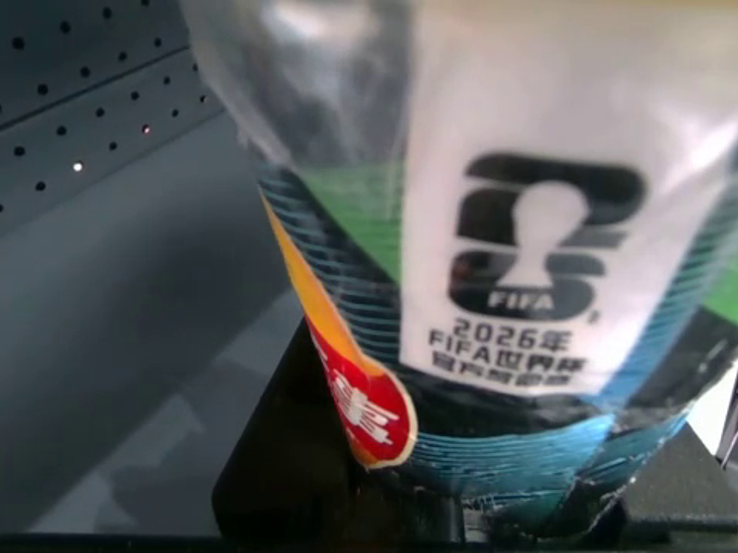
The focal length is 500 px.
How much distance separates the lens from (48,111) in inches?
11.41

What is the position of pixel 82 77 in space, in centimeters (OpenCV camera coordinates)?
(-16.1, -11.3, 29.6)

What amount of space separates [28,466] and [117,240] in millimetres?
132

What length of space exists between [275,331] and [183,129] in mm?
188

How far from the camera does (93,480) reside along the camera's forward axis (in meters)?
0.212

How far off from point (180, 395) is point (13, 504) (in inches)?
2.80

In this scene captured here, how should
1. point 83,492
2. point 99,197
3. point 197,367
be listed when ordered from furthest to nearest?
point 99,197, point 197,367, point 83,492

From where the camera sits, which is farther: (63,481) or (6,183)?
(6,183)

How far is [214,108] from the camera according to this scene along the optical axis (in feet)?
1.255

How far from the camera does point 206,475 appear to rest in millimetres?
215

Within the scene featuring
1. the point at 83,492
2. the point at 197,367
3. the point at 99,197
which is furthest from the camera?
the point at 99,197

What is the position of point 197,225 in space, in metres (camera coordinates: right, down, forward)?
(-0.103, -0.031, 0.314)

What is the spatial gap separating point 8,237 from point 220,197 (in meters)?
0.117

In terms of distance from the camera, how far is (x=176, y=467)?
21.7 centimetres

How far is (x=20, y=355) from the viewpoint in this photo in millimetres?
248

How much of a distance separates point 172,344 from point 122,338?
25 millimetres

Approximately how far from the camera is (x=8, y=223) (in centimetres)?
29.8

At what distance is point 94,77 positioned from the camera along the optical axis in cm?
30.1

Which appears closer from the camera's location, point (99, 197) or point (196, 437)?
point (196, 437)

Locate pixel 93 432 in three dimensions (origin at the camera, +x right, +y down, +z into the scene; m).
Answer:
(-0.120, 0.068, 0.226)

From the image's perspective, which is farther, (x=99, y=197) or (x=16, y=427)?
(x=99, y=197)

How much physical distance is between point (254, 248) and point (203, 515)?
152mm

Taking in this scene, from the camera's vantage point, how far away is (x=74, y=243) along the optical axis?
0.298 meters
